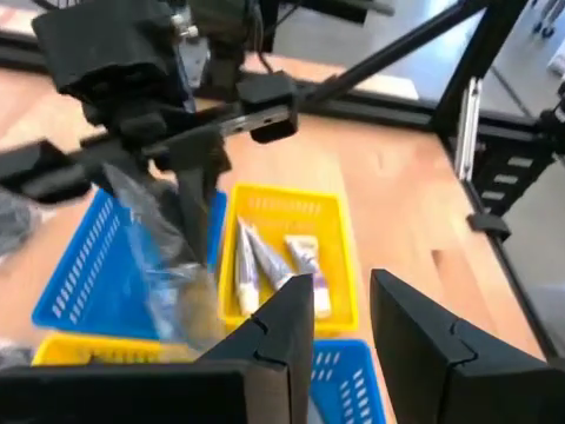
What is the separation between the fingertips and the yellow tray seen at column 284, row 211?

Approx. 29.2 cm.

